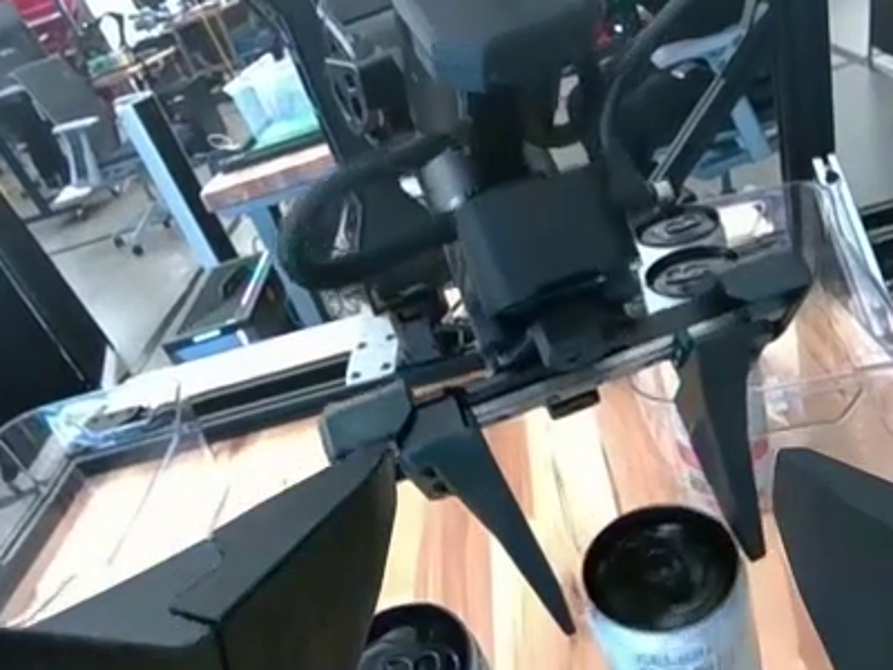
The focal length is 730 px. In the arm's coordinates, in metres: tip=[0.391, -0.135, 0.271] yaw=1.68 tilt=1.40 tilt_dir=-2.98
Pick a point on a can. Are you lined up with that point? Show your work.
Can: at (666, 575)
Going straight down, the gripper lands: below the image
Error right in the image ≈ 0.003 m
Error up in the image ≈ 0.090 m
Image right, in the arm's axes = (cos(yaw), sin(yaw)) = (cos(1.68), sin(1.68)) = (-0.109, 0.994)
Image up, in the arm's axes = (-sin(yaw), cos(yaw)) = (-0.994, -0.109)
Move = error right × image right + error up × image up = 0.003 × (-0.109, 0.994) + 0.090 × (-0.994, -0.109) = (-0.090, -0.007) m
Goal = tip + move = (0.391, -0.135) + (-0.090, -0.007) = (0.301, -0.142) m
Distance to move = √((-0.090)² + (-0.007)²) = 0.090 m
Lined up (within 0.02 m)? 0.090 ≥ 0.02, so no
